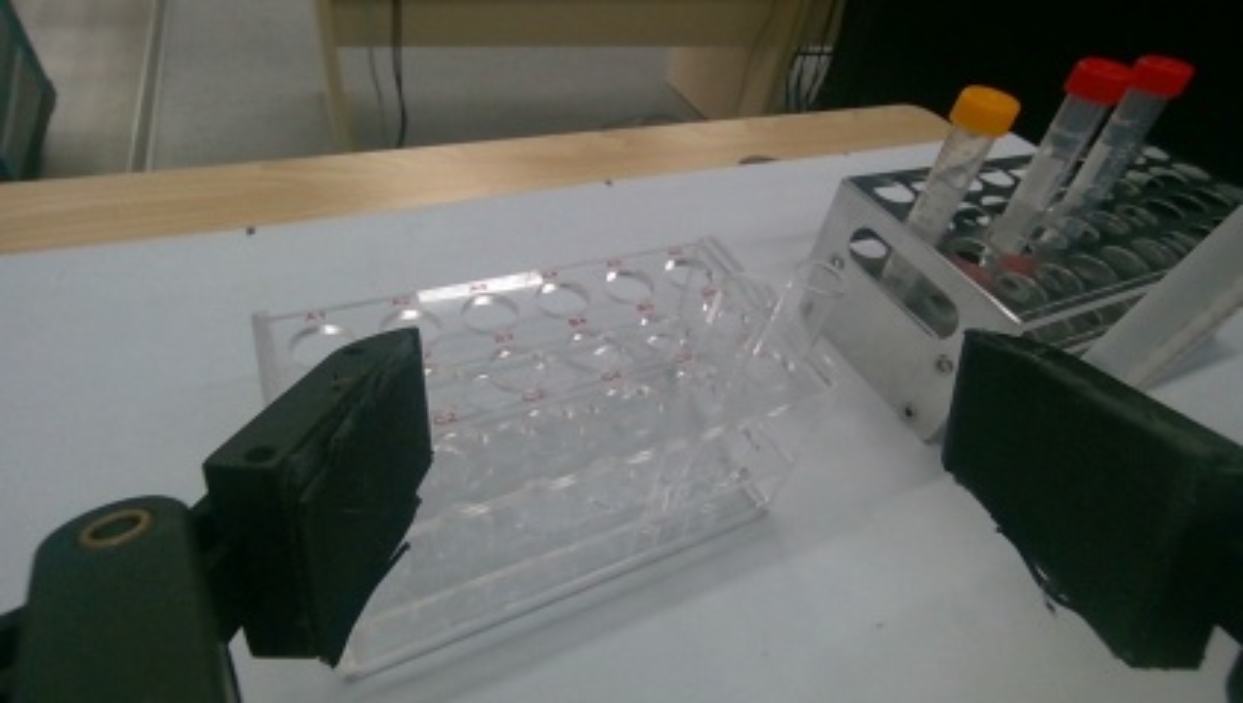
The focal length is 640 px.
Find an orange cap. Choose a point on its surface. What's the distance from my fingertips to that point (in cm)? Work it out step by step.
Where the fingertips would meet: pixel (677, 362), depth ≈ 11.2 cm
Orange cap: pixel (986, 109), depth ≈ 22.9 cm
Ahead = object depth - fingertip depth = 22.9 - 11.2 = 11.7 cm
Right of the fingertips ≈ 12.3 cm
Down from the fingertips ≈ -9.0 cm
Straight-line distance = sqrt(ahead^2 + right^2 + down^2) = sqrt(11.7^2 + 12.3^2 + (-9.0)^2) = 19.2 cm
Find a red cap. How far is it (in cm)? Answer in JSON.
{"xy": [1097, 80], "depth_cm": 25.3}
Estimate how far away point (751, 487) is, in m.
0.22
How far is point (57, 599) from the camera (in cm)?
5.0
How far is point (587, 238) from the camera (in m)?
0.35
